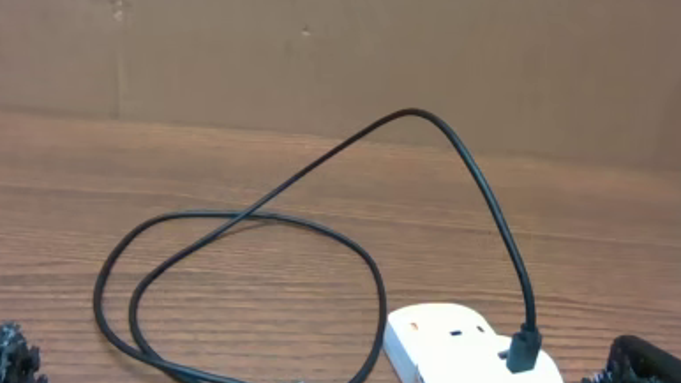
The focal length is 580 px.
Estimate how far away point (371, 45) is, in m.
0.60
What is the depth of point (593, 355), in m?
0.37
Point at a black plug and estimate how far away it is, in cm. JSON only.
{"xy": [528, 339], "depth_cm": 26.6}
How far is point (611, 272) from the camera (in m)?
0.45
